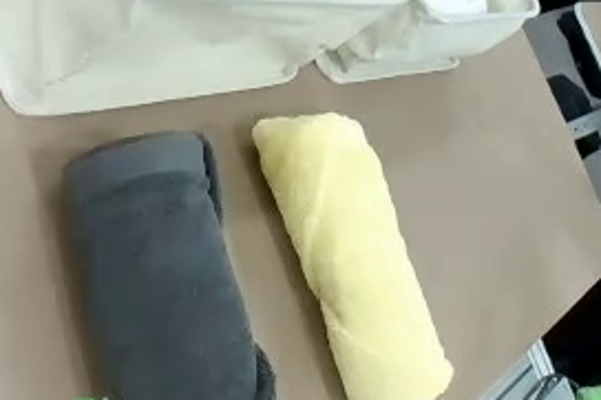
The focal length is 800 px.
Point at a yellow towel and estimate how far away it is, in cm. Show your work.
Pixel: (348, 259)
Opposite edges: (302, 277), (404, 239)
Size in the image = √((404 - 302)² + (277 - 239)²) = 109 px
True size ≈ 7.6 cm
Depth = focal length · true size / size in the image = 800 · 7.6 / 109 = 55.8 cm
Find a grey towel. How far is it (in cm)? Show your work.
Pixel: (171, 325)
Opposite edges: (90, 355), (246, 312)
Size in the image = √((246 - 90)² + (355 - 312)²) = 162 px
True size ≈ 8.6 cm
Depth = focal length · true size / size in the image = 800 · 8.6 / 162 = 42.5 cm
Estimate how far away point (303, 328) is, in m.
0.560
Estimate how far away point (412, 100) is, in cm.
80.4
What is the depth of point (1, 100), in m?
0.432
